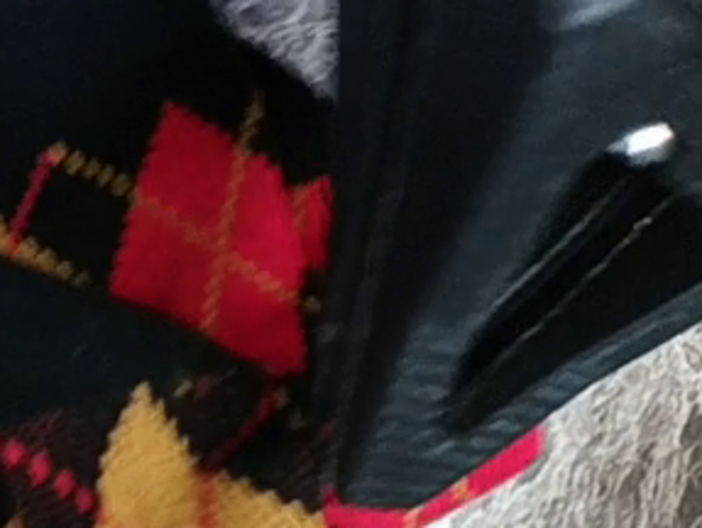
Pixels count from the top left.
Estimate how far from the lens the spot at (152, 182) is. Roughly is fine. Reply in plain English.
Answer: The distance from the camera to the spot at (152, 182) is 14 cm.
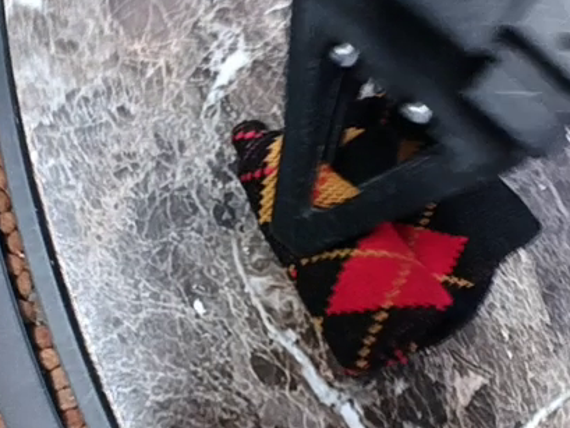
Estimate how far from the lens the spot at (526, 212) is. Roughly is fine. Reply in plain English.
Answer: The distance from the camera to the spot at (526, 212) is 16 cm.
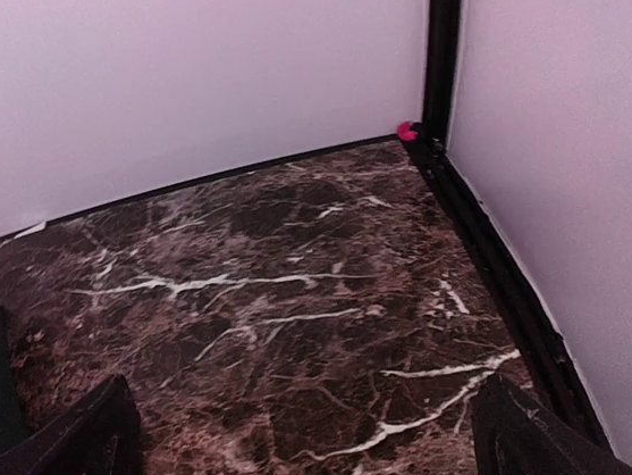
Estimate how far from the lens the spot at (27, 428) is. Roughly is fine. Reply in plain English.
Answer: The distance from the camera to the spot at (27, 428) is 27 cm.
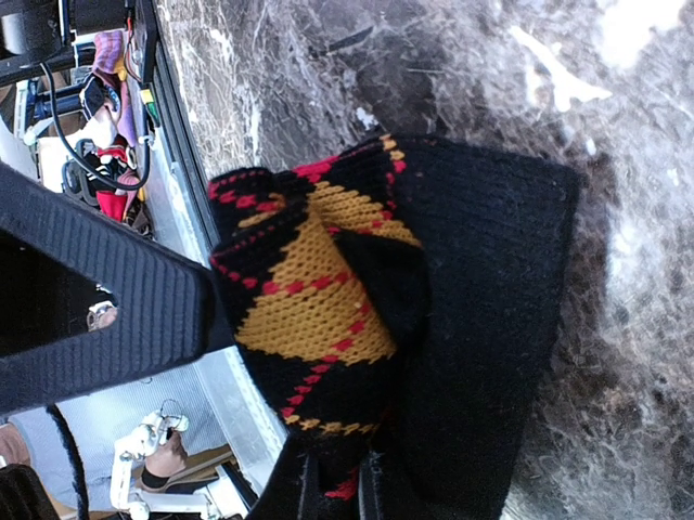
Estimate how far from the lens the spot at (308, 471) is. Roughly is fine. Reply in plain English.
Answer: The distance from the camera to the spot at (308, 471) is 6 cm.
